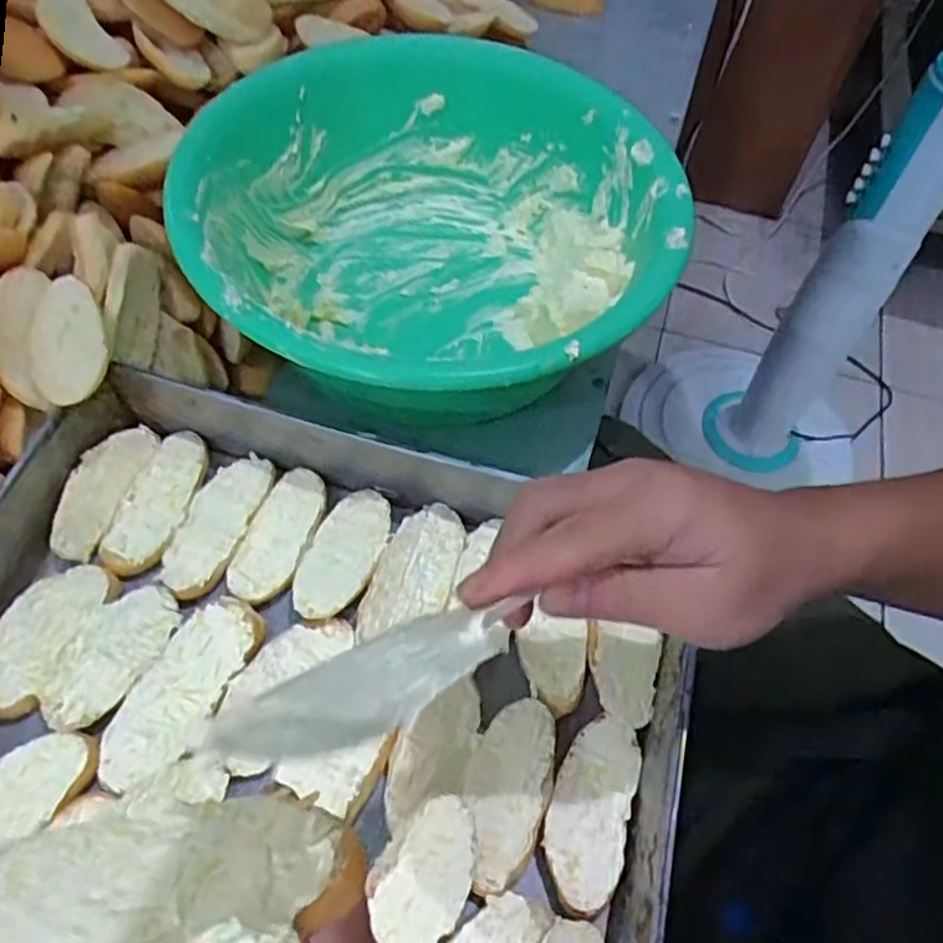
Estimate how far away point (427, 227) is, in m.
0.450
